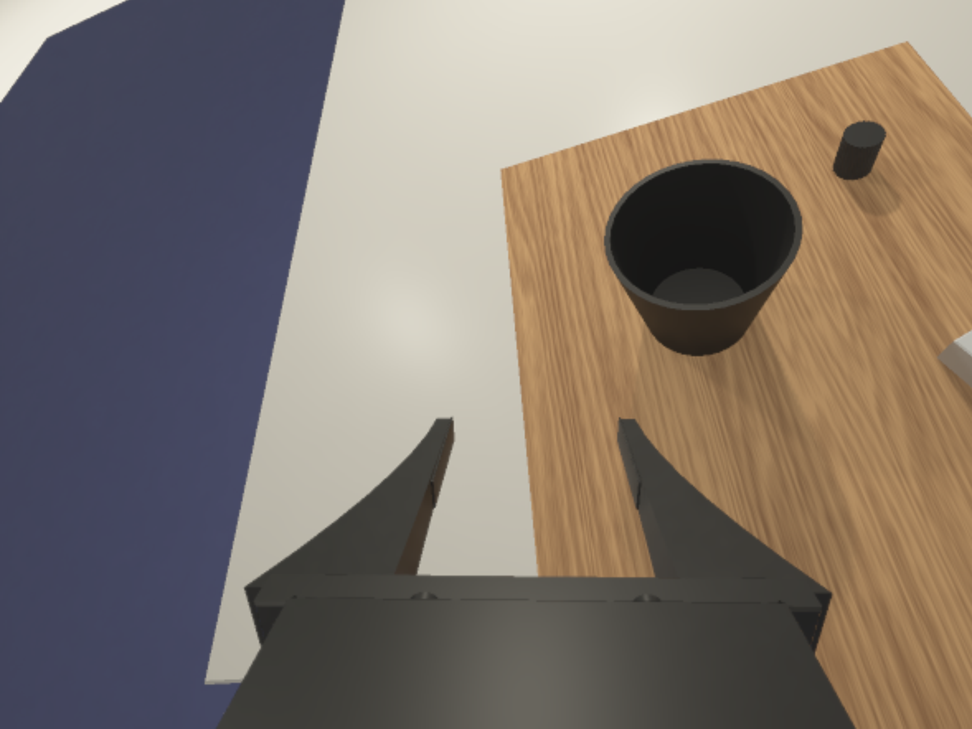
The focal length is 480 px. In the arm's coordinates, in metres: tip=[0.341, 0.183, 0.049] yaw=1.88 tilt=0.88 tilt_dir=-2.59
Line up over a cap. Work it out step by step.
Cap: pixel (858, 149)
Spot straight below the gripper: (611, 502)
Offset right in the image ≈ 0.165 m
Offset up in the image ≈ 0.192 m
Image right, in the arm's axes = (cos(yaw), sin(yaw)) = (cos(1.88), sin(1.88)) = (-0.304, 0.953)
Image up, in the arm's axes = (-sin(yaw), cos(yaw)) = (-0.953, -0.304)
Move = offset right × image right + offset up × image up = 0.165 × (-0.304, 0.953) + 0.192 × (-0.953, -0.304) = (-0.233, 0.099) m
New position = tip + move = (0.341, 0.183) + (-0.233, 0.099) = (0.108, 0.282) m
Length of the move = √((-0.233)² + 0.099²) = 0.253 m
Already lined up (within 0.02 m)? 0.253 ≥ 0.02, so no
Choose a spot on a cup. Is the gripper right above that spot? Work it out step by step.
Cup: pixel (702, 249)
Spot straight below the gripper: (611, 502)
Offset right in the image ≈ 0.069 m
Offset up in the image ≈ 0.143 m
Image right, in the arm's axes = (cos(yaw), sin(yaw)) = (cos(1.88), sin(1.88)) = (-0.304, 0.953)
Image up, in the arm's axes = (-sin(yaw), cos(yaw)) = (-0.953, -0.304)
Move = offset right × image right + offset up × image up = 0.069 × (-0.304, 0.953) + 0.143 × (-0.953, -0.304) = (-0.157, 0.022) m
New position = tip + move = (0.341, 0.183) + (-0.157, 0.022) = (0.184, 0.205) m
Length of the move = √((-0.157)² + 0.022²) = 0.159 m
Lined up (within 0.02 m)? 0.159 ≥ 0.02, so no
